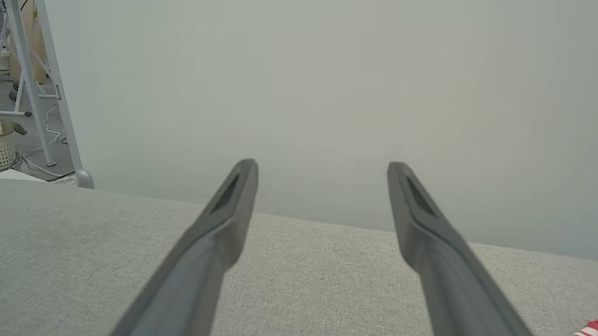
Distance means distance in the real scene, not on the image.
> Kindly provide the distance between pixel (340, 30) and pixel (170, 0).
322 mm
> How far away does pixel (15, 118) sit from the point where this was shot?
2027 mm
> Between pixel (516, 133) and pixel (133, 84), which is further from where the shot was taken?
pixel (133, 84)
